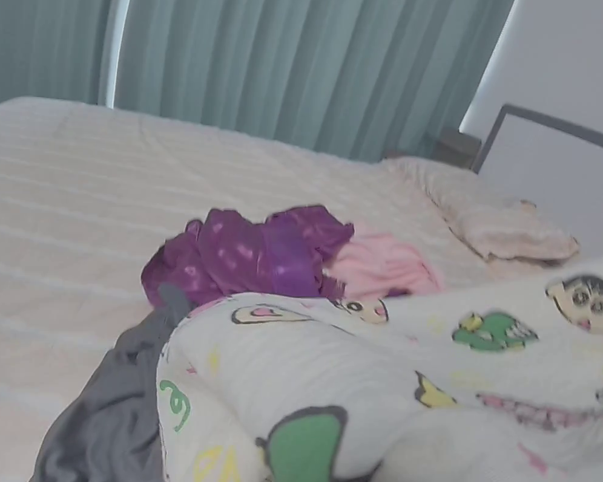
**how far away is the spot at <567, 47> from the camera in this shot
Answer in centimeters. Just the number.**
81

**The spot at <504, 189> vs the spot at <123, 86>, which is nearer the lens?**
spot at <504, 189>

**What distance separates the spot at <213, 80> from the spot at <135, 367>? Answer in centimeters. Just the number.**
141

